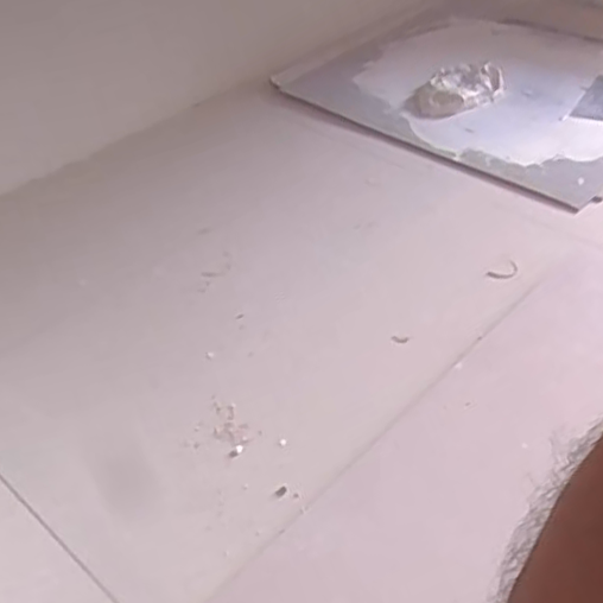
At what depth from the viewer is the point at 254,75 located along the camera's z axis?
1.149 metres

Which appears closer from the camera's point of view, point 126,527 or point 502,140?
point 126,527

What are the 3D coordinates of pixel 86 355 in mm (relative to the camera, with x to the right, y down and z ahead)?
(-211, 53, 745)

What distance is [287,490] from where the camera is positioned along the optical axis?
0.605 meters

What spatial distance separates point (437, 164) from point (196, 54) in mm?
350

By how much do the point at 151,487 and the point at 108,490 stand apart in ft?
0.119

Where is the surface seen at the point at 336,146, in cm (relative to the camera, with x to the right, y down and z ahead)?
(4.7, -20.4, 98.6)

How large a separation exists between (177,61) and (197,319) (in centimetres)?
38.7

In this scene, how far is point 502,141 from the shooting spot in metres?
0.973

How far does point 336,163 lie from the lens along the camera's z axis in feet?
3.134

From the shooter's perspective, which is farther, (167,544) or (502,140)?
(502,140)

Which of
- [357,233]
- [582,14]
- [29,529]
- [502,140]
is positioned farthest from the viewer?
[582,14]

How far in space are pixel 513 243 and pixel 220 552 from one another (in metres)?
0.459

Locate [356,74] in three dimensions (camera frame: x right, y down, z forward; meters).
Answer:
(0.087, -0.356, 1.168)

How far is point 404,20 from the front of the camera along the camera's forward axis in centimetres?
129.3

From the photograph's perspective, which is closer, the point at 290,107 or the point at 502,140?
the point at 502,140

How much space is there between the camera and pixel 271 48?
1118 mm

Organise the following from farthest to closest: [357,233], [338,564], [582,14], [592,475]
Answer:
1. [582,14]
2. [357,233]
3. [338,564]
4. [592,475]

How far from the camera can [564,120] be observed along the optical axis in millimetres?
1017

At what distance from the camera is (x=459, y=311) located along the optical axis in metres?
0.740

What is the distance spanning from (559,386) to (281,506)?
10.02 inches

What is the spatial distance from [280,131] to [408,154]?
17.9 cm

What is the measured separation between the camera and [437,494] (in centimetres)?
57.4
